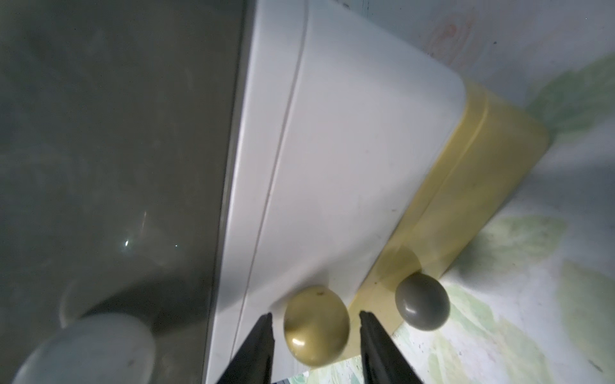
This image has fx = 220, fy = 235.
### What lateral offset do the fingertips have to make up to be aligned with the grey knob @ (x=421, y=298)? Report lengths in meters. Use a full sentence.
The TCP must translate sideways to align with the grey knob @ (x=421, y=298), by 0.060 m to the right.

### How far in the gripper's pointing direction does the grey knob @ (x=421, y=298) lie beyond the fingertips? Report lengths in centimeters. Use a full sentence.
The fingertips would draw even with the grey knob @ (x=421, y=298) after a forward move of 2.1 cm.

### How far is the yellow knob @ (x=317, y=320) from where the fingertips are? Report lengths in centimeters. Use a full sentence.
Measured at the fingertips, my distance to the yellow knob @ (x=317, y=320) is 1.4 cm.

